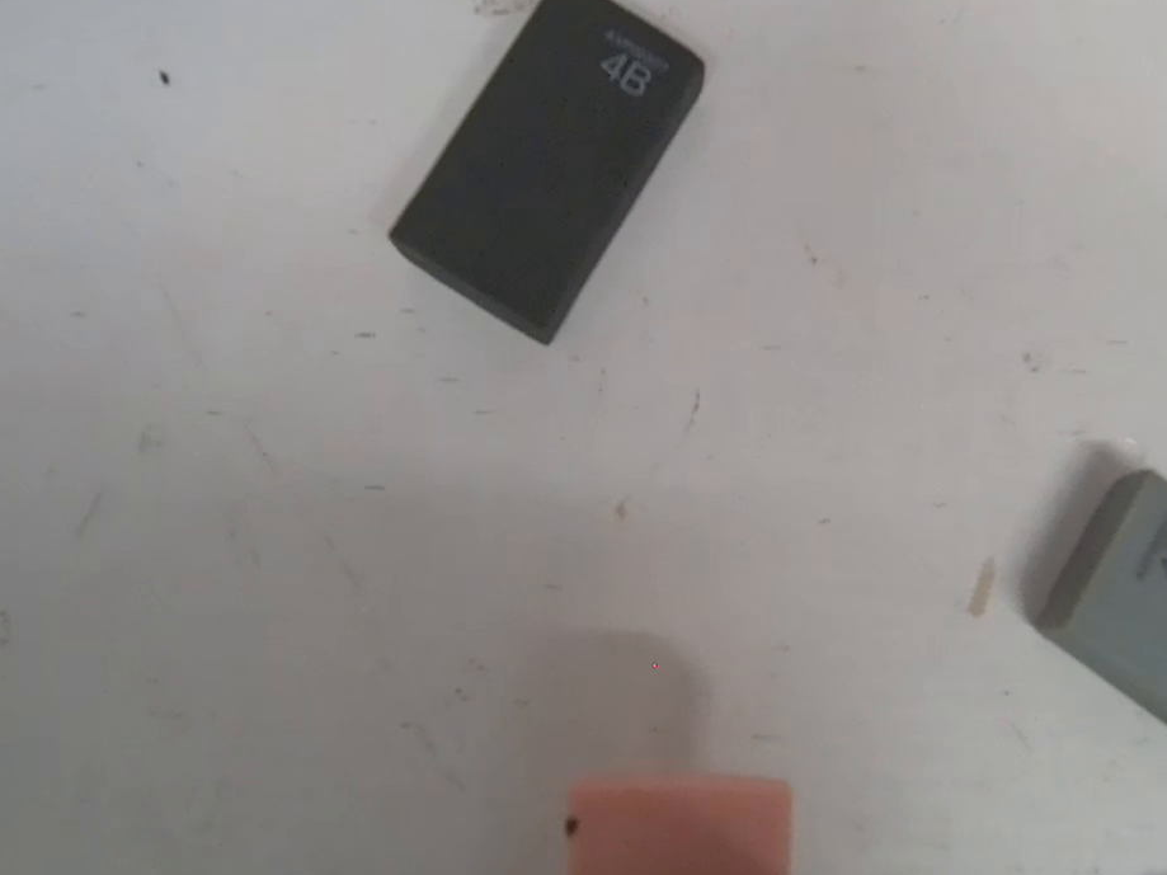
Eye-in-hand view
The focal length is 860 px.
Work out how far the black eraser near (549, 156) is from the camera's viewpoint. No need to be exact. I'd say 118 millimetres.
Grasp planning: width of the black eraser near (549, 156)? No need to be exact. 26 millimetres
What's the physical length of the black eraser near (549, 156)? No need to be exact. Roughly 45 millimetres.
